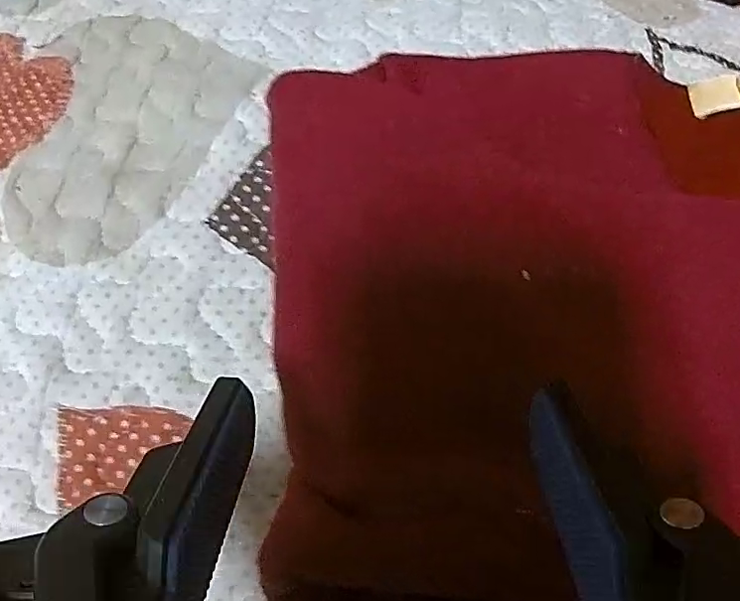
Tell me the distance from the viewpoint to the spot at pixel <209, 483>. 0.092 m
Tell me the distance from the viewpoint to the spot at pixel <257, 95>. 0.236 m
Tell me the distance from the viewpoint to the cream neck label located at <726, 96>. 0.227 m
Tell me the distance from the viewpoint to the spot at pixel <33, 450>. 0.169 m
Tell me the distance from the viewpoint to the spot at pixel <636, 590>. 0.067 m
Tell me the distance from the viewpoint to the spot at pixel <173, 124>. 0.228 m
